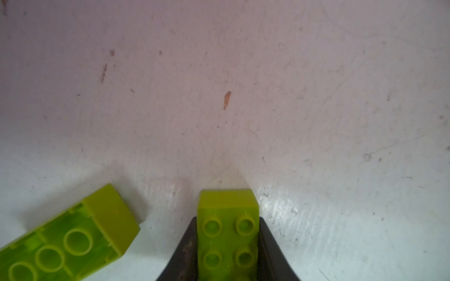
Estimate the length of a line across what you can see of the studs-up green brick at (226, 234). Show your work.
Real span ~ 3.0 cm
Opposite edges: (197, 234), (257, 234)
Apparent span = 257 - 197 = 60 px
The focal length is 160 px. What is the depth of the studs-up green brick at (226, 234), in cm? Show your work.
Depth = focal length * real span / apparent span = 160 * 3.0 / 60 = 8.0 cm
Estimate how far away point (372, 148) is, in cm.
9.8
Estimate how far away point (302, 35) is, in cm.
8.8
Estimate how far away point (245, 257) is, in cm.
8.0
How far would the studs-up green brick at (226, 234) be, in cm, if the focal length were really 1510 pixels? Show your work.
Depth = focal length * real span / apparent span = 1510 * 3.0 / 60 = 75.5 cm
